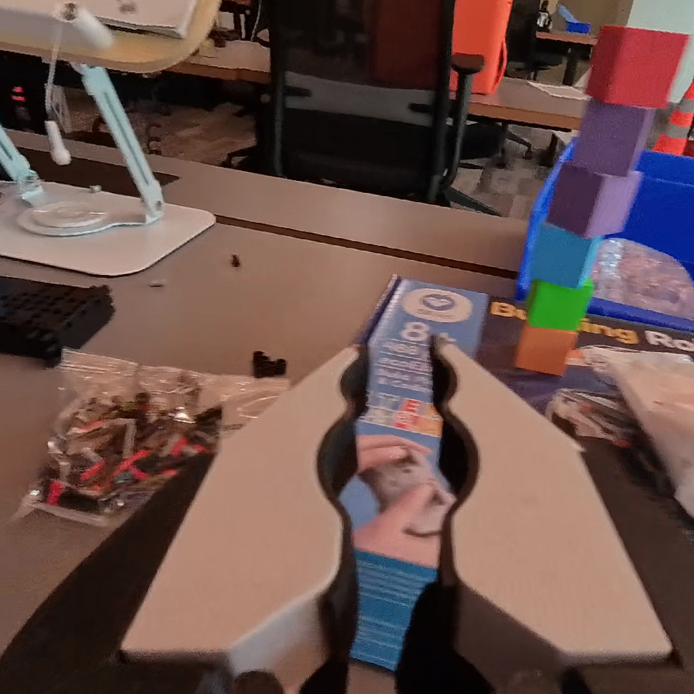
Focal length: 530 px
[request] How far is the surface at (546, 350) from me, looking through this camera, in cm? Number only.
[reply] 26.5
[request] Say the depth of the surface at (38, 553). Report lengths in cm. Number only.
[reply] 24.3
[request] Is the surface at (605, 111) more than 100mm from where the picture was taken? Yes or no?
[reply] Yes.
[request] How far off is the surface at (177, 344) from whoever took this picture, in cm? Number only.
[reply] 38.9
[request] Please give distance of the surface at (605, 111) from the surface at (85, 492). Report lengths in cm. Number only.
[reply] 28.2
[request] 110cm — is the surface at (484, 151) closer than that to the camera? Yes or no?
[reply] No.
